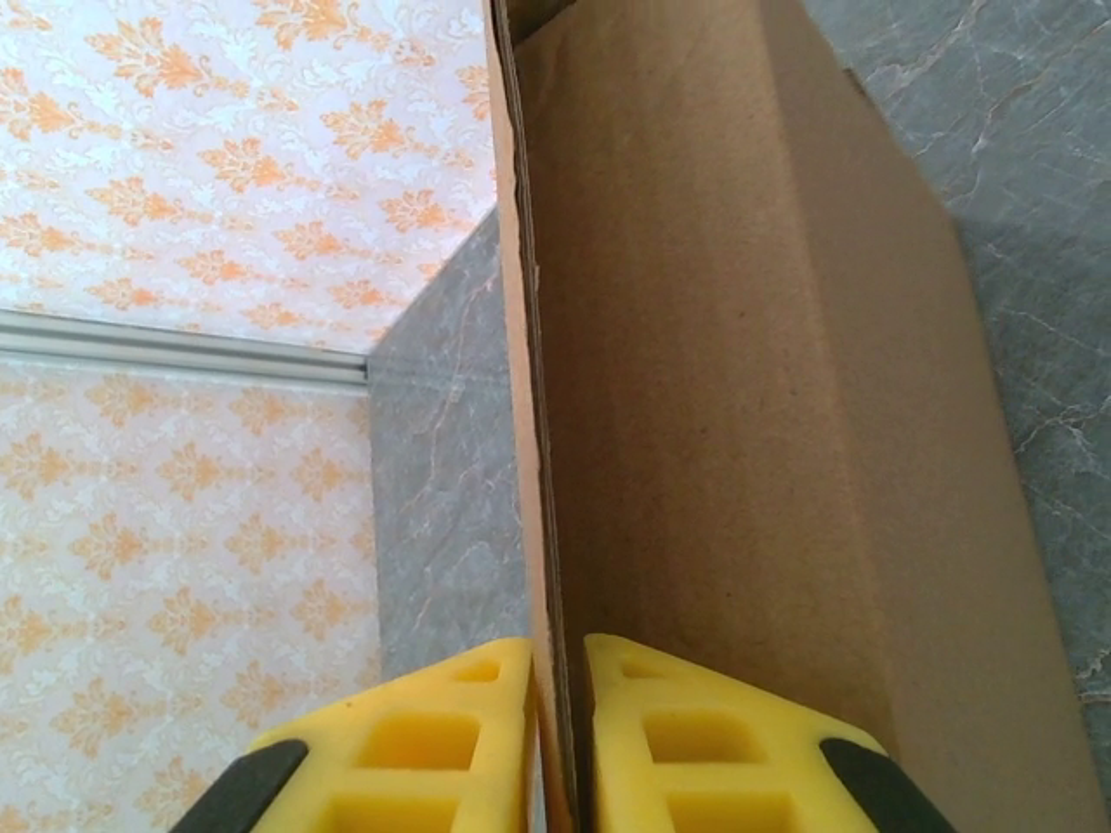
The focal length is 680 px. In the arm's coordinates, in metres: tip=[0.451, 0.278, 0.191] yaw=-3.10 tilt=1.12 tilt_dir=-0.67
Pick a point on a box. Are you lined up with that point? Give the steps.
Box: pixel (773, 495)
Spot straight below the gripper: (1090, 594)
Offset right in the picture ~ 0.018 m, after correcting for the viewing angle (in raw pixels, the point is left of the landing spot)
Offset up in the picture ~ 0.023 m
Picture right, in the arm's axes = (cos(yaw), sin(yaw)) = (cos(-3.10), sin(-3.10)) = (-0.999, -0.042)
Picture up, in the arm's axes = (-sin(yaw), cos(yaw)) = (0.042, -0.999)
Move = offset right * picture right + offset up * picture up = 0.018 * (-0.999, -0.042) + 0.023 * (0.042, -0.999) = (-0.017, -0.024) m
Target = tip + move = (0.451, 0.278) + (-0.017, -0.024) = (0.434, 0.254) m
Length of the move = sqrt((-0.017)**2 + (-0.024)**2) = 0.029 m
Lined up (within 0.02 m)? 0.029 >= 0.02, so no
